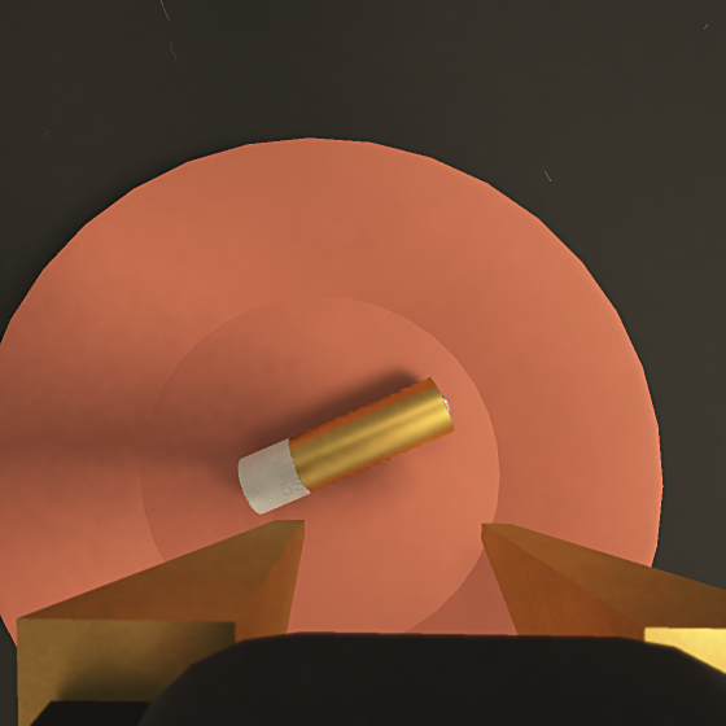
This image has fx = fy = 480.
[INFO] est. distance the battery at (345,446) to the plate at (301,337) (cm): 4.0
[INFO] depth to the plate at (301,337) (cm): 15.7
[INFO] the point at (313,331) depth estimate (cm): 15.7
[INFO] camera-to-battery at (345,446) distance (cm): 14.0
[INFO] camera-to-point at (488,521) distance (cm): 15.9
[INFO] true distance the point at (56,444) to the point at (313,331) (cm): 8.8
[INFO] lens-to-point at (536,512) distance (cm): 15.4
